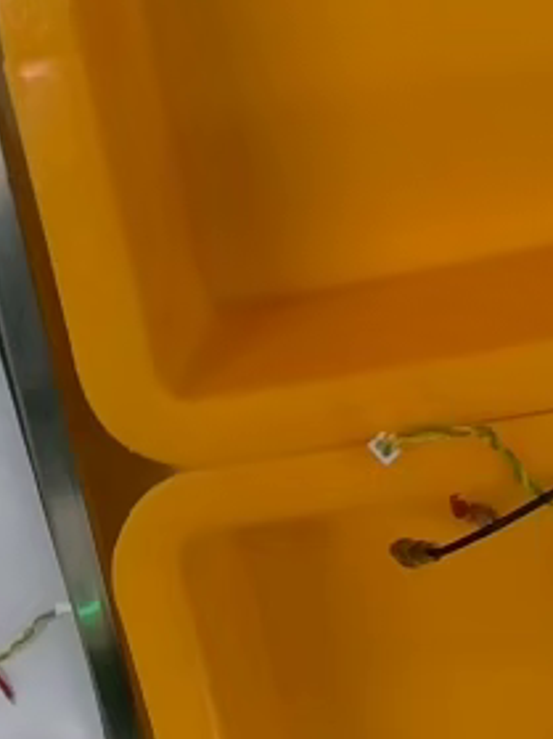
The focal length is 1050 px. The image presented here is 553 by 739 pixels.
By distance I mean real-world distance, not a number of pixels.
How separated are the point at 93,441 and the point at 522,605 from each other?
13.3 centimetres

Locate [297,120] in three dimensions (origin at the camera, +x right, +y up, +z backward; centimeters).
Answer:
(0.5, 6.4, -27.0)

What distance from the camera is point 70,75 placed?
207 mm

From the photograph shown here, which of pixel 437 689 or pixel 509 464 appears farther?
pixel 437 689

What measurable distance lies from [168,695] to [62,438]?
0.07 m

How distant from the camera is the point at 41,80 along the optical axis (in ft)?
0.68

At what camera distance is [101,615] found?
0.29m

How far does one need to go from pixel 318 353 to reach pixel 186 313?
0.136 ft

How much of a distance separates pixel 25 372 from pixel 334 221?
0.09m

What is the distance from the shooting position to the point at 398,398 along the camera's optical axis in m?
0.22

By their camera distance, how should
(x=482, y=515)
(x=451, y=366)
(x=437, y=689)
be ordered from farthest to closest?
(x=437, y=689) → (x=482, y=515) → (x=451, y=366)

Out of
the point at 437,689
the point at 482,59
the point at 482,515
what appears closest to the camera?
the point at 482,59

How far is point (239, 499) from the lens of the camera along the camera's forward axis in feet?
0.76

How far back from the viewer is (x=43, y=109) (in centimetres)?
20.9

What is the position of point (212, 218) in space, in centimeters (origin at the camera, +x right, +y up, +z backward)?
(-1.7, 4.0, -27.9)

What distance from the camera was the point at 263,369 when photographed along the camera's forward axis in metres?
0.24

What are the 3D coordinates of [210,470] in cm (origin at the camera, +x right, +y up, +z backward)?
(-1.5, -2.2, -23.1)

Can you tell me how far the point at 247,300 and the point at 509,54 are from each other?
9.2 cm

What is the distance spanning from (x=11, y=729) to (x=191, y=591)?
12.6 centimetres

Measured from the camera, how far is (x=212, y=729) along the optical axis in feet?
0.82

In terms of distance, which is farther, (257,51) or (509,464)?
(257,51)

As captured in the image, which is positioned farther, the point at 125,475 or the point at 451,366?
the point at 125,475

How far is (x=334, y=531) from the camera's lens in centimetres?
30.6
